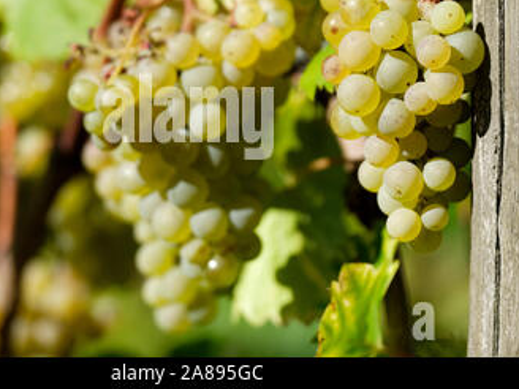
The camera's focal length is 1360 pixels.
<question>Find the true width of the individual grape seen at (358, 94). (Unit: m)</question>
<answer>0.016 m.</answer>
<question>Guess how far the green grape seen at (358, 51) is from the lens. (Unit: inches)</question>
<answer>20.5 in.</answer>
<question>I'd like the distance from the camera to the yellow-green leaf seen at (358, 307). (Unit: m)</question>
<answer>0.582 m.</answer>
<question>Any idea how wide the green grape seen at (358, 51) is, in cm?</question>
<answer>1.5 cm.</answer>
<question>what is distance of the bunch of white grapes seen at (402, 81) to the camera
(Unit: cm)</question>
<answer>52.0 cm.</answer>
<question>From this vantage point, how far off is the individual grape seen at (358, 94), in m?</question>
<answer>0.519 m.</answer>
